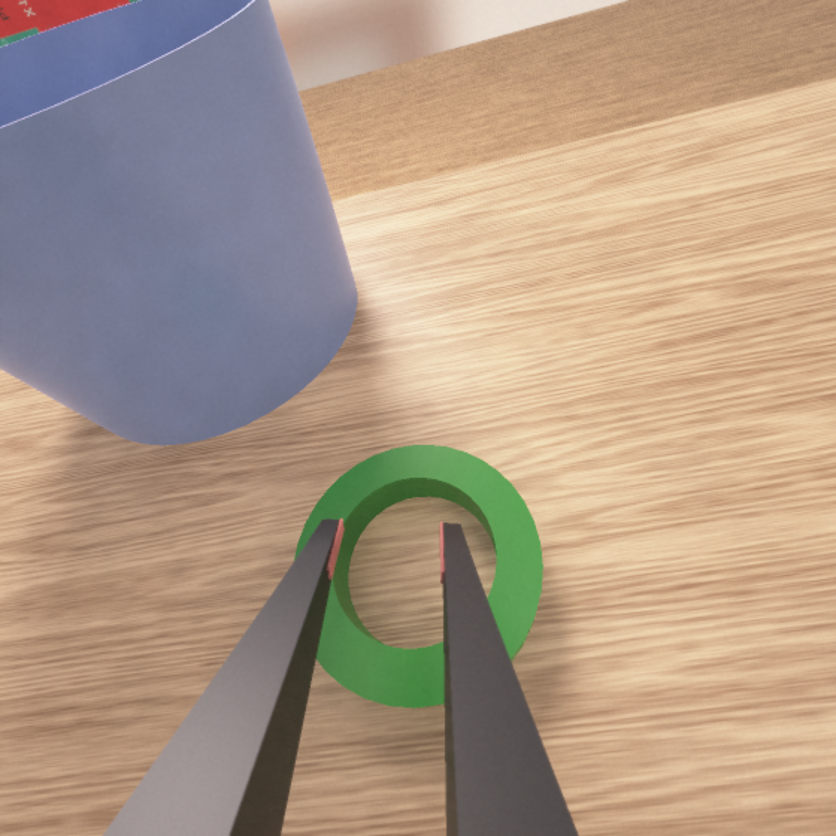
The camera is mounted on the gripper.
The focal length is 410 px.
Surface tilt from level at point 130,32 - 89°
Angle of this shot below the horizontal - 54°
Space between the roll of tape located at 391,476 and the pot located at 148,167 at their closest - 9.2 cm
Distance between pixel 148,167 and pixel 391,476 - 16.7 cm
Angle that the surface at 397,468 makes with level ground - 0°
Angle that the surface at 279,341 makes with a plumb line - 4°
